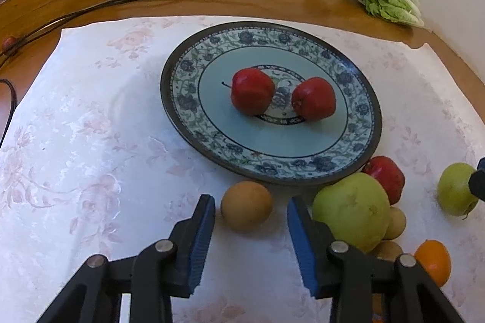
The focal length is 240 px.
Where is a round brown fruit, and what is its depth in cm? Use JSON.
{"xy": [246, 205], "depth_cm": 11.2}
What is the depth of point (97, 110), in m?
0.153
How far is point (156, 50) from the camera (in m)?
0.203
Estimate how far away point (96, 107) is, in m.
0.155
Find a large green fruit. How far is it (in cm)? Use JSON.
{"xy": [352, 211], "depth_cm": 10.0}
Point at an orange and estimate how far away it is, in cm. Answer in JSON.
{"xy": [433, 262], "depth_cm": 9.9}
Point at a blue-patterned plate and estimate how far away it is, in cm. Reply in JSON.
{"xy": [182, 64], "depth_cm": 17.5}
